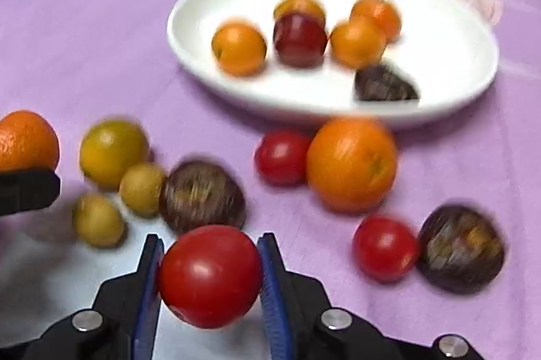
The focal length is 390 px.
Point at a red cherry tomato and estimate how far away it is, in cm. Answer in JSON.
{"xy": [209, 276], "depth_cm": 9.9}
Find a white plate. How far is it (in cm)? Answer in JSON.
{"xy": [446, 51], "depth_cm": 26.8}
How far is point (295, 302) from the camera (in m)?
0.083
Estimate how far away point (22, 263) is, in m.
0.186
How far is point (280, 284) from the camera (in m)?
0.090
